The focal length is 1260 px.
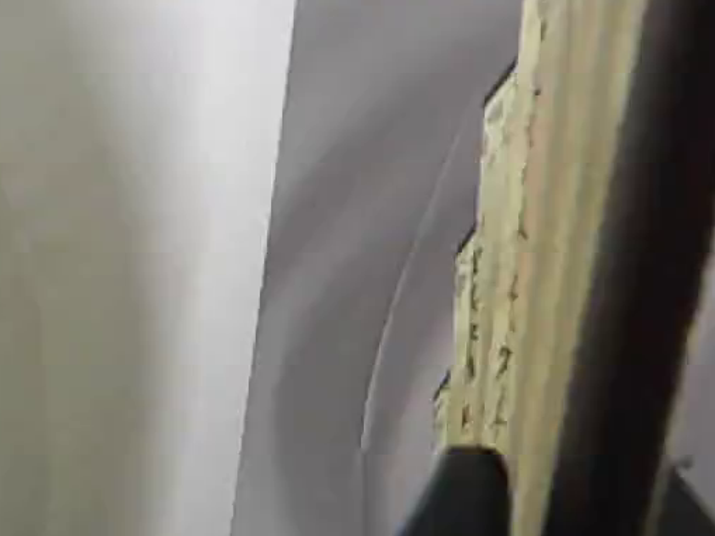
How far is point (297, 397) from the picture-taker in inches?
62.69

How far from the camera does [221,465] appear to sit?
1.786ft

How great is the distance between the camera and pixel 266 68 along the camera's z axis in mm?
443

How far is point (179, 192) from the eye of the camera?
1.330 feet

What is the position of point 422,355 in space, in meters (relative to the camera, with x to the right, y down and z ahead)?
(0.077, 0.104, 1.507)

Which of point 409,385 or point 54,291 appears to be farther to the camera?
point 409,385

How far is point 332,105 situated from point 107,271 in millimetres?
1039

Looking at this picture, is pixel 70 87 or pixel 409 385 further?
pixel 409 385

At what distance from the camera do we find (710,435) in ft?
4.691

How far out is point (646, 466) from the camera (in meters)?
0.090

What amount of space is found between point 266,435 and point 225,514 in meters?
1.071

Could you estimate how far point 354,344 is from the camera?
1528mm

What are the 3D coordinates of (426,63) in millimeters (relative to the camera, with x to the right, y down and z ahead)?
(73, -218, 1344)

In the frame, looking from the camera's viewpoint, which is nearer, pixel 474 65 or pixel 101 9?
pixel 101 9

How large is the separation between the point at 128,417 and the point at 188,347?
0.136 feet

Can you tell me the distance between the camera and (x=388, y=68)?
1358 mm

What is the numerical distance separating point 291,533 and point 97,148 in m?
1.413

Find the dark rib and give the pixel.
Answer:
(653,226)
